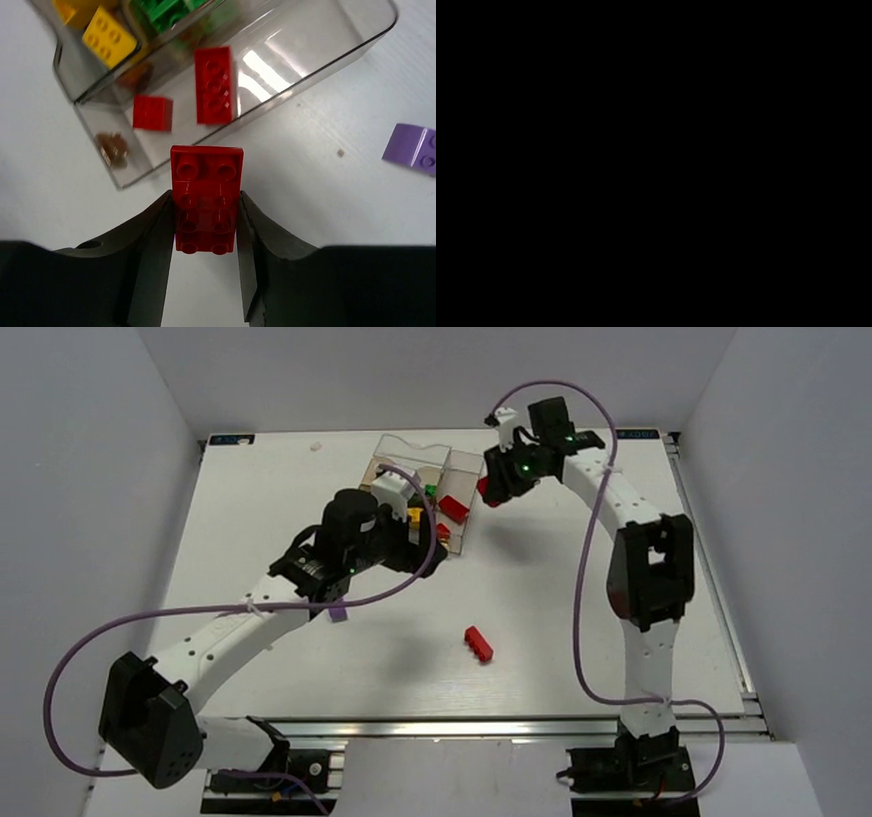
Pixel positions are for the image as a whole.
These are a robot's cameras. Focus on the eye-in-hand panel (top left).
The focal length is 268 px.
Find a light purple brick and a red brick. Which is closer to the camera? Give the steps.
Light purple brick: at (412, 146), depth ≈ 20.4 cm
Red brick: at (206, 197), depth ≈ 13.2 cm
Comparison: 13.2 < 20.4
Closer to the camera: red brick
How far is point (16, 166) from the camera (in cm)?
31.5
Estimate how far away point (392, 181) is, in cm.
22.5
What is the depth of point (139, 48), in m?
0.193
